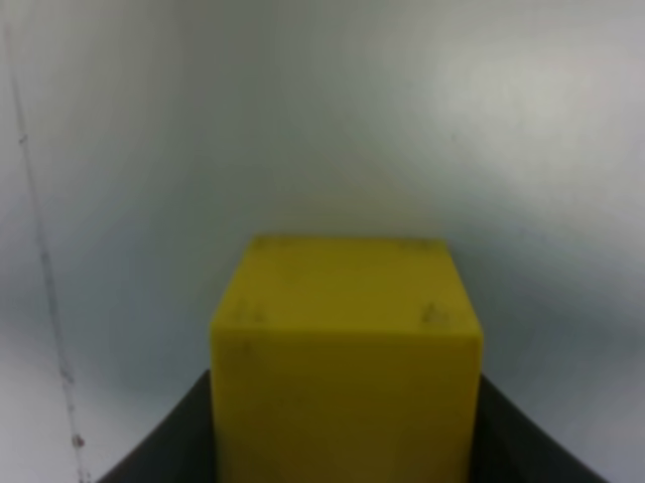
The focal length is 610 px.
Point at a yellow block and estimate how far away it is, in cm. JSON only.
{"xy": [346, 341], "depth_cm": 8.9}
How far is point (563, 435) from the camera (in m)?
0.14
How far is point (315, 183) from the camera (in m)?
0.13
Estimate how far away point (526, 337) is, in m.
0.14
